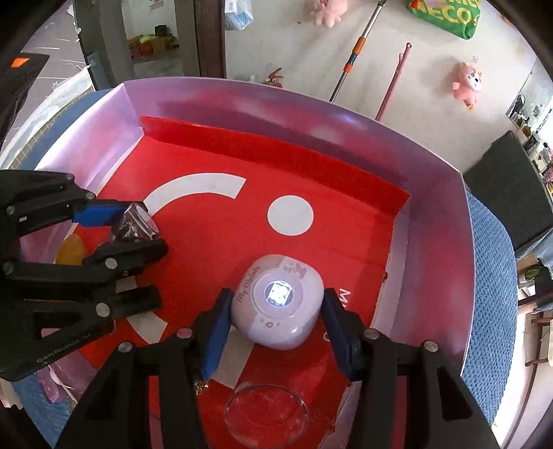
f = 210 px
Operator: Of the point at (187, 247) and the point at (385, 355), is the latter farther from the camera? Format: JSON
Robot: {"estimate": false}
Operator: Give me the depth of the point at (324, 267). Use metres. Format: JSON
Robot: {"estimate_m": 0.14}
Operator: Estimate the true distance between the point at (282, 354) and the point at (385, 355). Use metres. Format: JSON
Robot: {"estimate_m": 0.07}
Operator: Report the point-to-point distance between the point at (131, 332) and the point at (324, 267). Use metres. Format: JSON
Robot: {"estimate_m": 0.14}
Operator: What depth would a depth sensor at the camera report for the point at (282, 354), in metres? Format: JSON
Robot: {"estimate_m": 0.11}
